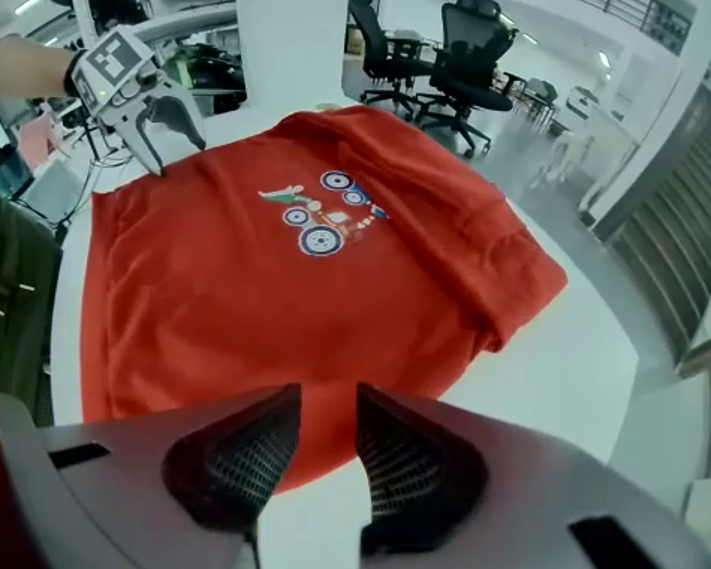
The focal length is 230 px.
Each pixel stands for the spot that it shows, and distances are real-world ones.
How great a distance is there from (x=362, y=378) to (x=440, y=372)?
0.054 metres

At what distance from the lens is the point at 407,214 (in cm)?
23.0

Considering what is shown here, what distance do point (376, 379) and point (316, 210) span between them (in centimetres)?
17.2

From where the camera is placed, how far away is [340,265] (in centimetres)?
19.4

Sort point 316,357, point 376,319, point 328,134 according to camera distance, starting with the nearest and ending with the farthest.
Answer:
point 316,357
point 376,319
point 328,134

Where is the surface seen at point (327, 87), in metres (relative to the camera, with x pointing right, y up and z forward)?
(-0.072, 0.597, 0.547)

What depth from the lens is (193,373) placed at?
0.408ft

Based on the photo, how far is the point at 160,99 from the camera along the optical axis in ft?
0.588

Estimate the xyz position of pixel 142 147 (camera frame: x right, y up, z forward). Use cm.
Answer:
(-26.5, 17.3, 18.4)

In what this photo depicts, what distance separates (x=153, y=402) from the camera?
110mm

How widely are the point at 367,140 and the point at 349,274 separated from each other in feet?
0.586

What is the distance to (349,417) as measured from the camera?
12.8cm

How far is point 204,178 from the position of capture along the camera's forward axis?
23.2cm

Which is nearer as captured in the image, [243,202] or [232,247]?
[232,247]

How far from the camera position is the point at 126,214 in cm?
18.2

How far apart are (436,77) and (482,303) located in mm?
1833

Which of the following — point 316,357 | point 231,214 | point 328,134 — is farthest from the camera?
point 328,134

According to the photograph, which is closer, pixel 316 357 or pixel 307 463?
pixel 307 463

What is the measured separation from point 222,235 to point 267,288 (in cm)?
7.9

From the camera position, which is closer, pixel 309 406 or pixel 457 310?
pixel 309 406

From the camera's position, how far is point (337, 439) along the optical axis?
121mm

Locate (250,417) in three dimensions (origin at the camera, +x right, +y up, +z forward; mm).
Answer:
(-36, -47, 68)

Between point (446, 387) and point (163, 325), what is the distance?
21.0 cm
